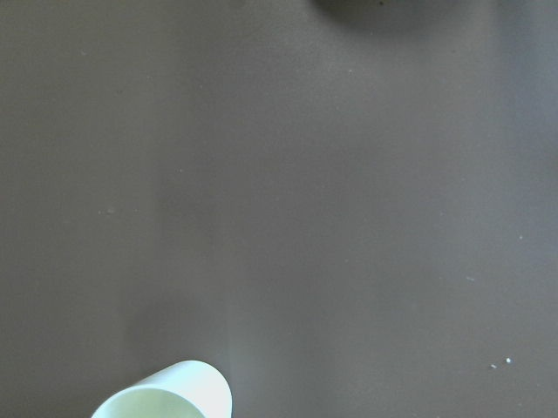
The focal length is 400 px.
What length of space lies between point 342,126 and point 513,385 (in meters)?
0.22

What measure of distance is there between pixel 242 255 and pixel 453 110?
0.19 metres

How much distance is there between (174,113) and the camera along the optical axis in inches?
11.99

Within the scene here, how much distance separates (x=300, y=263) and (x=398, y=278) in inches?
2.75

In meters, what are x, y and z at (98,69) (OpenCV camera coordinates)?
(-0.140, -0.107, 0.311)

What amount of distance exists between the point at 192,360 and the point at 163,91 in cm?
20.0

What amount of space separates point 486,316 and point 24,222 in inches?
13.50

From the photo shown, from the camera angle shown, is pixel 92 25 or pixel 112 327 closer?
pixel 112 327

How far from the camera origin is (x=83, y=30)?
314 mm

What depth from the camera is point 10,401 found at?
292mm

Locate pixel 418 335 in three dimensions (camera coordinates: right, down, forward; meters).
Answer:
(0.097, 0.090, 0.282)

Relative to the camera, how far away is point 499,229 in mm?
285

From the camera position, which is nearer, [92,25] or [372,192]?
[372,192]

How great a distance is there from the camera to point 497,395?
0.28 m

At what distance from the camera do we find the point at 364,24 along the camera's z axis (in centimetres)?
30.4

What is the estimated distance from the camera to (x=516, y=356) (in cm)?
27.7

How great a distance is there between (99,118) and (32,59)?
0.244 feet

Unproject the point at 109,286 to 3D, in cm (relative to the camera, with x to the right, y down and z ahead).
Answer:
(-12.5, 5.8, 29.6)

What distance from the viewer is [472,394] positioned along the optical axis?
0.28 m

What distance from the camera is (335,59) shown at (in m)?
0.30

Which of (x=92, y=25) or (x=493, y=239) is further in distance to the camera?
(x=92, y=25)
